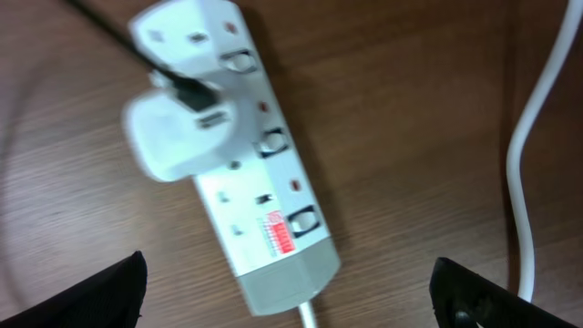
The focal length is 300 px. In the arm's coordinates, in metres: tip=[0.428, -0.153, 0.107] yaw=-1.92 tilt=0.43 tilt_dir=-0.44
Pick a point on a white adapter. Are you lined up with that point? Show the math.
White adapter: at (223, 144)
Spot straight below the gripper: (283, 218)
Error right in the picture ~ -0.032 m
Error up in the picture ~ 0.044 m
Picture right, in the arm's axes = (cos(yaw), sin(yaw)) = (cos(-1.92), sin(-1.92)) = (-0.342, -0.940)
Picture up, in the arm's axes = (-sin(yaw), cos(yaw)) = (0.940, -0.342)
Move = error right * picture right + error up * picture up = -0.032 * (-0.342, -0.940) + 0.044 * (0.940, -0.342) = (0.052, 0.015) m
New position = tip + move = (0.428, -0.153) + (0.052, 0.015) = (0.480, -0.138) m
Length of the move = sqrt(0.052**2 + 0.015**2) = 0.054 m
Lined up (within 0.02 m)? 0.054 >= 0.02, so no
